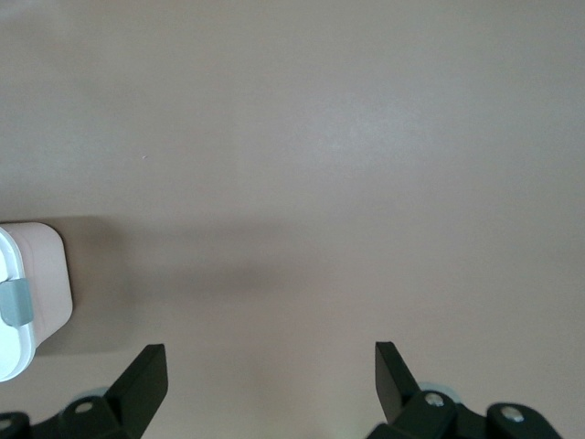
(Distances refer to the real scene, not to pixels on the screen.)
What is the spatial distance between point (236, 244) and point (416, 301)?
1.105 feet

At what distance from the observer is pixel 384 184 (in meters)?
0.603

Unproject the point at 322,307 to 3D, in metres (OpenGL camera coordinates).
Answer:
(0.050, -0.156, -0.638)

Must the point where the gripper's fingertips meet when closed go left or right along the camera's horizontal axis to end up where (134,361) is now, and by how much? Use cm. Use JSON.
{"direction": "left", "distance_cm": 5.2}

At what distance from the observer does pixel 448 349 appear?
644 millimetres

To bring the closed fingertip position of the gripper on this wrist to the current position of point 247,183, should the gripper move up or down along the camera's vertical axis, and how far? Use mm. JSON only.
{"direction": "up", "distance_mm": 124}

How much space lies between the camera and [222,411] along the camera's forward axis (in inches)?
26.46

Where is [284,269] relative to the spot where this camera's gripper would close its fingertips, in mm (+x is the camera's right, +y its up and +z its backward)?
(-7, -26, -465)

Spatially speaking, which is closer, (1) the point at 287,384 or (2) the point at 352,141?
(2) the point at 352,141

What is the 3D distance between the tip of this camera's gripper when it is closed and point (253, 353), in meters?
0.528

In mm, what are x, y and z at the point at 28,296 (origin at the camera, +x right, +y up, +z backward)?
(-380, -108, -500)

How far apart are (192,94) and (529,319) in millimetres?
712

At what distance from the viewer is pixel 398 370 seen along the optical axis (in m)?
0.123

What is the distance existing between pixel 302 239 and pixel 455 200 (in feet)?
0.893

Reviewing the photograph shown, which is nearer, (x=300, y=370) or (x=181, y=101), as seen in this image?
(x=181, y=101)

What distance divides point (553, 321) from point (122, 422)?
2.439 ft

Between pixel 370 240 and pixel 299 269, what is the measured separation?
135 millimetres

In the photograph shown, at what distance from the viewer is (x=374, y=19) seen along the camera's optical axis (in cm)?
56.5

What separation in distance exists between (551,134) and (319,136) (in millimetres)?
388

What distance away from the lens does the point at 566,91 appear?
1.886 ft

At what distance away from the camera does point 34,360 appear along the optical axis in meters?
0.665

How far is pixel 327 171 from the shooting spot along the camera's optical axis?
0.602m

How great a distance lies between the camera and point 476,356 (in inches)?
25.37

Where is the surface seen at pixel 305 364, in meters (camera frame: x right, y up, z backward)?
(0.021, -0.266, -0.654)
